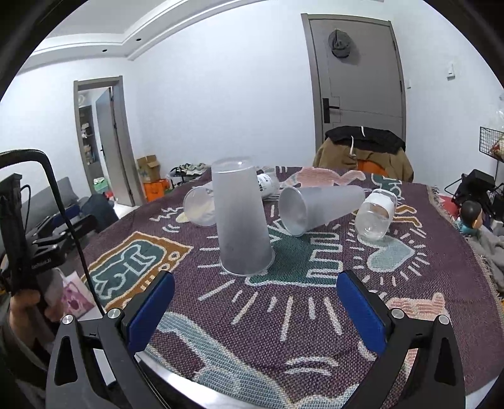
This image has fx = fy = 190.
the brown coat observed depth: 103.0 centimeters
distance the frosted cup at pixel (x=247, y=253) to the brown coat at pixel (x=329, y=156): 97.8 centimeters
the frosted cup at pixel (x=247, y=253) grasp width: 6.3 centimeters
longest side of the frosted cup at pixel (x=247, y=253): 15.9 centimeters
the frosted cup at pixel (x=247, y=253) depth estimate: 25.1 centimeters
